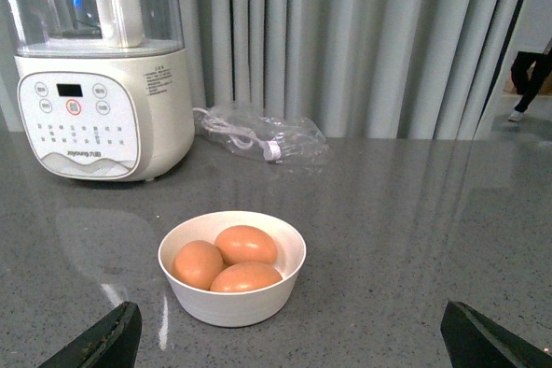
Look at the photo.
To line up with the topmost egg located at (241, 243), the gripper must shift left.
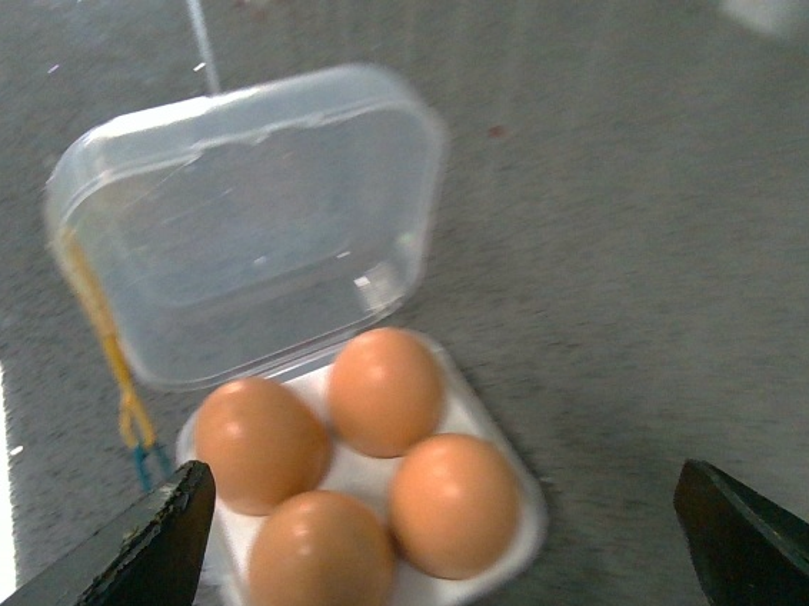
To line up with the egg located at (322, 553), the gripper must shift left.
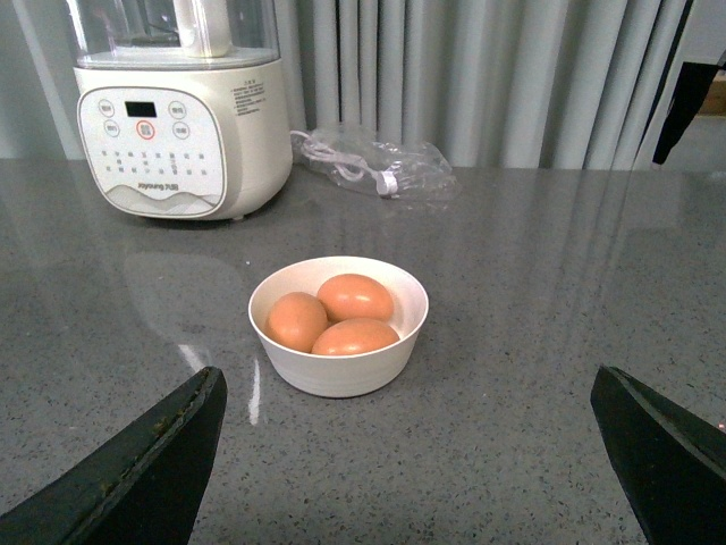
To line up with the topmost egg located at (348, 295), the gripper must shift left.
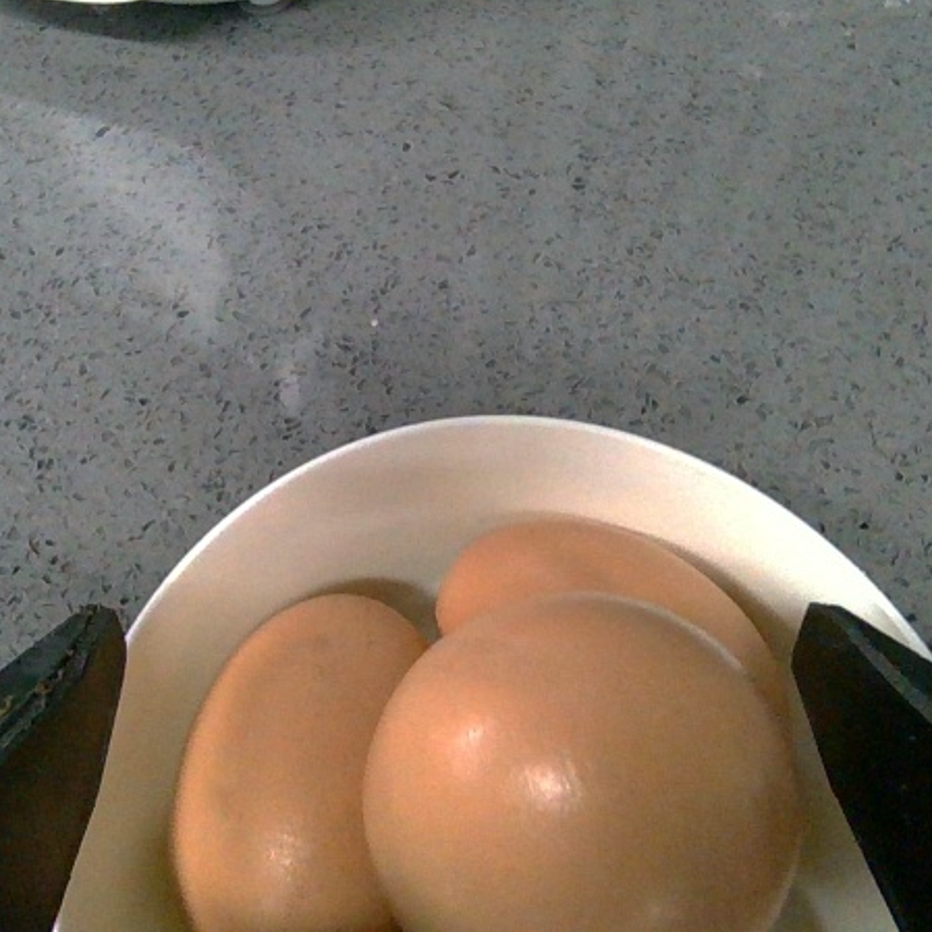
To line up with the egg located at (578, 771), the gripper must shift right.
